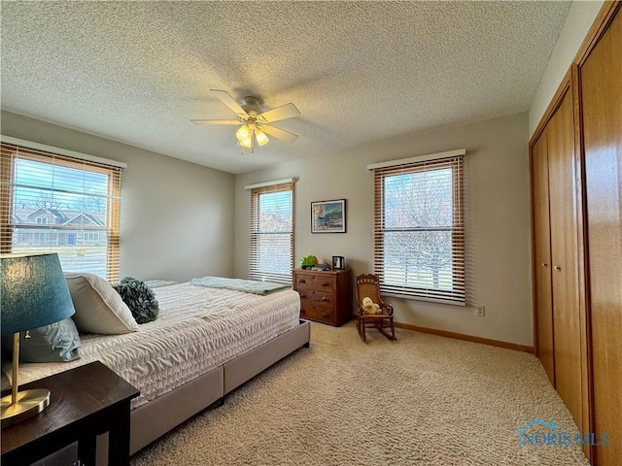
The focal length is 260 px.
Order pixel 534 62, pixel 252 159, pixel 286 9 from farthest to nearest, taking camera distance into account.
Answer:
pixel 252 159 > pixel 534 62 > pixel 286 9

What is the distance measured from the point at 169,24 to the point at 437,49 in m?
1.83

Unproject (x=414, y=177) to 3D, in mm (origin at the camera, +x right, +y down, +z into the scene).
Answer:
(1369, -739, 3412)

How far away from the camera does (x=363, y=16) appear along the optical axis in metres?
1.59

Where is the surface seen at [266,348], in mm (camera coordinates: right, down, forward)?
(-387, 1009, 2260)

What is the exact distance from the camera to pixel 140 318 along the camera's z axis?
182cm

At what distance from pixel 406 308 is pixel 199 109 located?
3413mm

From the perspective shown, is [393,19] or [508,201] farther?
[508,201]

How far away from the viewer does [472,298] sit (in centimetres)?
301

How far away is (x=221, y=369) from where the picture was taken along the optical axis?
6.11ft

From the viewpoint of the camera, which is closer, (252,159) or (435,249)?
(435,249)

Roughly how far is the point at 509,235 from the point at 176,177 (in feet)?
15.4

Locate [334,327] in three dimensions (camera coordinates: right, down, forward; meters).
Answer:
(0.32, 1.28, 3.50)

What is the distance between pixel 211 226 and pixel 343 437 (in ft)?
13.3

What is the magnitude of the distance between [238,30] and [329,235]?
2870 millimetres

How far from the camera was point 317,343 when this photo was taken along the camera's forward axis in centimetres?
296

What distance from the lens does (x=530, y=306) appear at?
8.93ft

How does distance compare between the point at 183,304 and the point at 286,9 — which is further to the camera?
the point at 183,304

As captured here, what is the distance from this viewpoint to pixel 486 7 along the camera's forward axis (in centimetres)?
154

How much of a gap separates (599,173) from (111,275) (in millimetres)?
4683

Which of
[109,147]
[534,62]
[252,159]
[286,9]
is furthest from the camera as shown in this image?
[252,159]

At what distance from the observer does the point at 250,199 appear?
5020mm

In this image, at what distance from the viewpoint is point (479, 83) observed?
7.52ft
